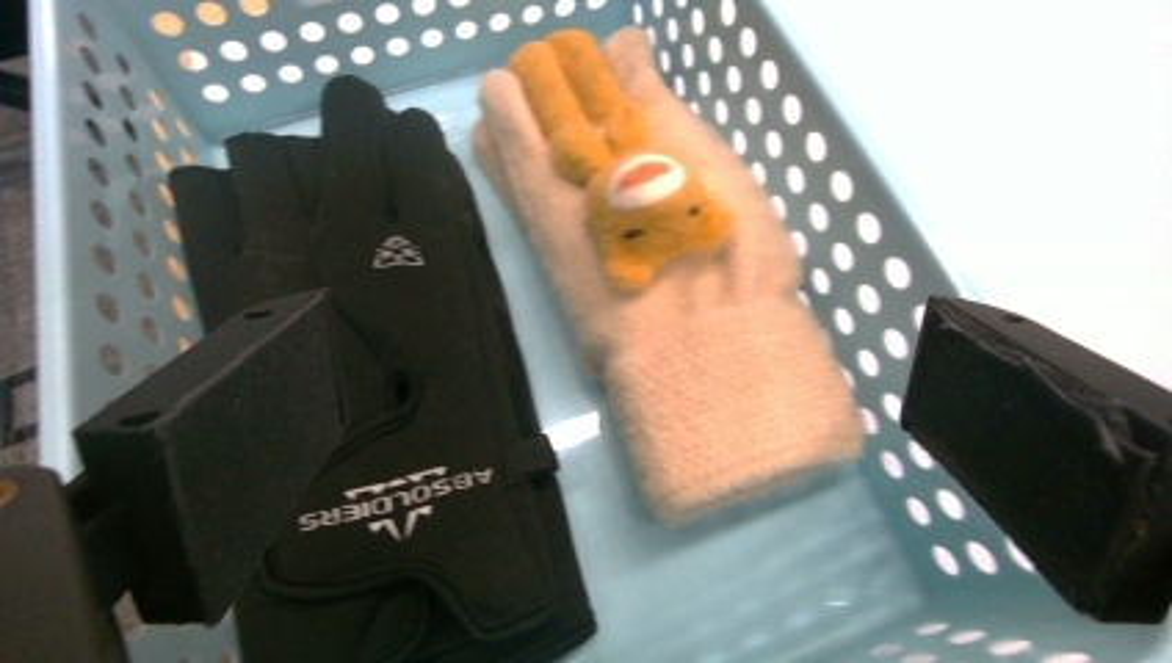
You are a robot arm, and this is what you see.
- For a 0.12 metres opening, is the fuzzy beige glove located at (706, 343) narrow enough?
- Yes
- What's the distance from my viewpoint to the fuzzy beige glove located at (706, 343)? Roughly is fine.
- 0.18 metres
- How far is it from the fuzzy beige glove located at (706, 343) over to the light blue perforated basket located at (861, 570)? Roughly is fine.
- 0.09 metres
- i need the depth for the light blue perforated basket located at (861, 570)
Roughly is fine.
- 0.19 metres
